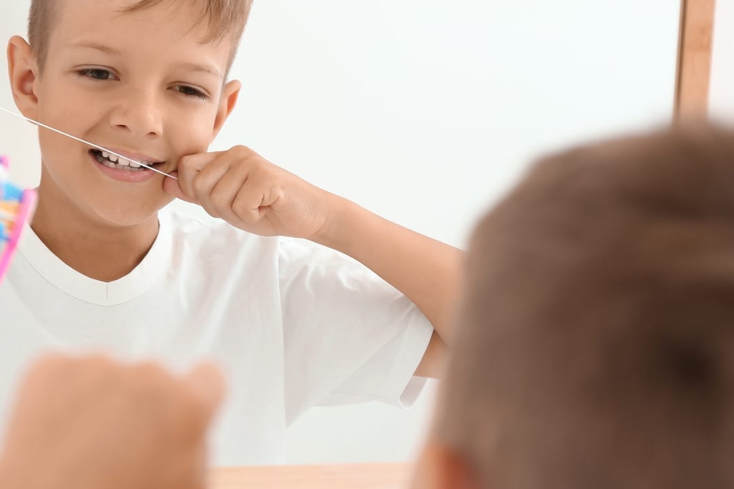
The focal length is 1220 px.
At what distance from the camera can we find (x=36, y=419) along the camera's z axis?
0.37 meters

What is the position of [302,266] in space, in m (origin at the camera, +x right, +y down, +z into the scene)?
(-0.04, 0.01, 0.81)

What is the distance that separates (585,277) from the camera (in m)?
0.35

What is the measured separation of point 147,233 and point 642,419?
49cm

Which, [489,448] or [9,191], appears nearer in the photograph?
[489,448]

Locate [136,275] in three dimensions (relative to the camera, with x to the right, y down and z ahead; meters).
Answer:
(-0.15, 0.02, 0.76)

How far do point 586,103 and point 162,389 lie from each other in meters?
0.54

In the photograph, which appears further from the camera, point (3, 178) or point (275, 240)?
point (275, 240)

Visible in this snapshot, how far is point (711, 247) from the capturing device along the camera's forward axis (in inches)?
13.4

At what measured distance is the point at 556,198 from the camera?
1.23ft

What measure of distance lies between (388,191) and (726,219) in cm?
48

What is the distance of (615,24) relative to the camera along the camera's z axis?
0.86m

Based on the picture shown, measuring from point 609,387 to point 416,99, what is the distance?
500 millimetres

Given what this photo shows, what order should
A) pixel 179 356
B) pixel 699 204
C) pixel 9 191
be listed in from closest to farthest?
1. pixel 699 204
2. pixel 9 191
3. pixel 179 356

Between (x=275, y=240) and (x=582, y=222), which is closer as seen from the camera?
(x=582, y=222)

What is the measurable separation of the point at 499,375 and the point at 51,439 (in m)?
0.14

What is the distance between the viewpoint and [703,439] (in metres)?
0.34

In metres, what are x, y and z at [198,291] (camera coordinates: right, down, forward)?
(-0.11, 0.03, 0.78)

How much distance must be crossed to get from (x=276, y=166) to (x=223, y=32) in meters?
0.09

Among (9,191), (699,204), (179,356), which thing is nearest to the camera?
(699,204)

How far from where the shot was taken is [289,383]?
2.63ft

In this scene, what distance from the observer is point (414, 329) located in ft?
2.69

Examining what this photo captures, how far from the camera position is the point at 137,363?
0.39m
